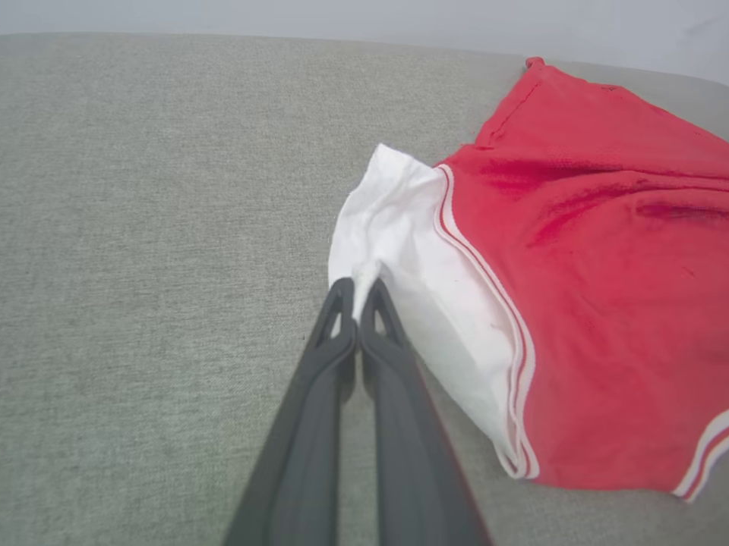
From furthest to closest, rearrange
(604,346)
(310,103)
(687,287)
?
(310,103)
(687,287)
(604,346)

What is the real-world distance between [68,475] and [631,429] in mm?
234

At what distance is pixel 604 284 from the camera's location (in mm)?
209

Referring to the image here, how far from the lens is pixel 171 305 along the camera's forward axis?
6.68 inches

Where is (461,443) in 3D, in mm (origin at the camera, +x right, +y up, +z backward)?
(42, -73, -159)

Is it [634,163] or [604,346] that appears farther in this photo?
[634,163]

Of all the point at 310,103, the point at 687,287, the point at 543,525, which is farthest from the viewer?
the point at 310,103

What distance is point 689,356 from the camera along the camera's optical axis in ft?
0.64

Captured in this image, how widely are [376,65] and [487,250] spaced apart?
23.6cm

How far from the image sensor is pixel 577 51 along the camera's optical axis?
62.1cm

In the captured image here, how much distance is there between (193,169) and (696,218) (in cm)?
34.2

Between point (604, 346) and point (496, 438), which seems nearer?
point (496, 438)

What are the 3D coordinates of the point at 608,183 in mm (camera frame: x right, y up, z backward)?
(160, 59, -233)

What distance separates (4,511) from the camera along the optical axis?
0.13m

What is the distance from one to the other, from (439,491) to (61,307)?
0.594 ft

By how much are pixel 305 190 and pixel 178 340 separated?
0.11m

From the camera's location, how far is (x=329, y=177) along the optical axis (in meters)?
0.23

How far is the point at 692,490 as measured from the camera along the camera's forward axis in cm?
15.7

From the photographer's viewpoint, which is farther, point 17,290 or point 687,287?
point 687,287

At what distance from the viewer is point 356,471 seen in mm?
148

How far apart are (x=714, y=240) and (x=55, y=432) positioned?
38.2cm

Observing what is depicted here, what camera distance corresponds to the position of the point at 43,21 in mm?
461

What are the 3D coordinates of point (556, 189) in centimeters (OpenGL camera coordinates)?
(12.2, 5.3, -23.0)
